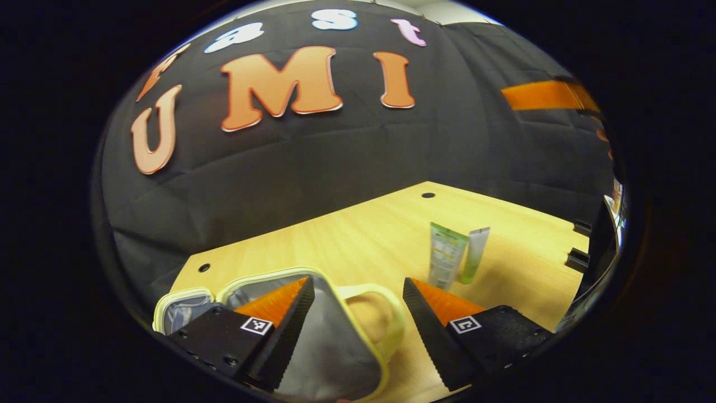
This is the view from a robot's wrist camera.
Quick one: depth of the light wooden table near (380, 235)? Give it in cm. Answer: Roughly 48.3cm from the viewpoint.
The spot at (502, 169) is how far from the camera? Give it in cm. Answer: The depth is 73.7cm.
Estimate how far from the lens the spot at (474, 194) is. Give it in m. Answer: Its depth is about 0.619m.
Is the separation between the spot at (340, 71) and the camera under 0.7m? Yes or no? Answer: yes
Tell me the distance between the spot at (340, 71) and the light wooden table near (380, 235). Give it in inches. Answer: I'd say 23.7in.
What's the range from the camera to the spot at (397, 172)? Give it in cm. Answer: About 71.8cm.
